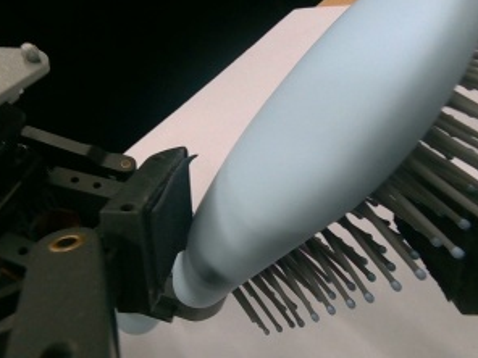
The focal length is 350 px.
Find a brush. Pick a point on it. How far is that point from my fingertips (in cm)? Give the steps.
Where the fingertips would meet: pixel (293, 191), depth ~ 11.2 cm
Brush: pixel (360, 144), depth ~ 6.3 cm
Ahead = object depth - fingertip depth = 6.3 - 11.2 = -4.9 cm
Right of the fingertips ~ 0.8 cm
Down from the fingertips ~ -1.2 cm
Total distance = sqrt(ahead**2 + right**2 + down**2) = sqrt((-4.9)**2 + 0.8**2 + (-1.2)**2) = 5.1 cm
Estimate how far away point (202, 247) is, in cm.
8.5
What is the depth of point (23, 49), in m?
0.118
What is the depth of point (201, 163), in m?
0.383
